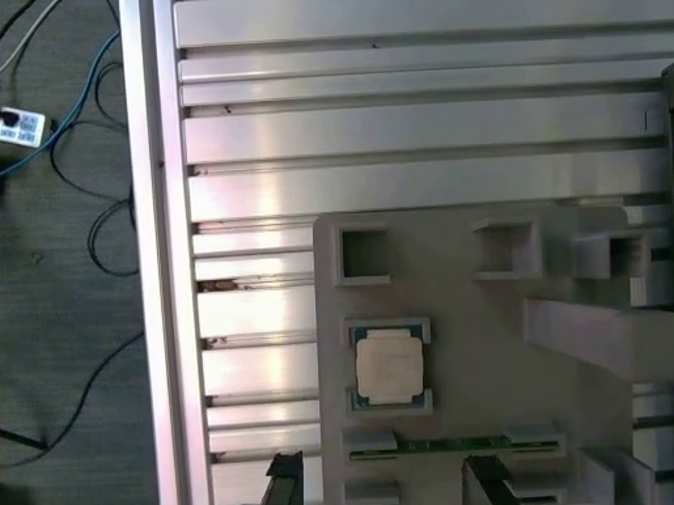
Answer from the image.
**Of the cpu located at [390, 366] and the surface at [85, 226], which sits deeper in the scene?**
It would be the surface at [85, 226].

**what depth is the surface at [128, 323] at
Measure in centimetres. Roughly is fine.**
Maybe 118cm.

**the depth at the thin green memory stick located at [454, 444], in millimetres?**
Looks like 340mm.

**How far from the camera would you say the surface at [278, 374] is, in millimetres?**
Close to 354mm.

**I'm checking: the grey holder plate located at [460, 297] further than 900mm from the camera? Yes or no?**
no

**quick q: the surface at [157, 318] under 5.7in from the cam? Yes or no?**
no

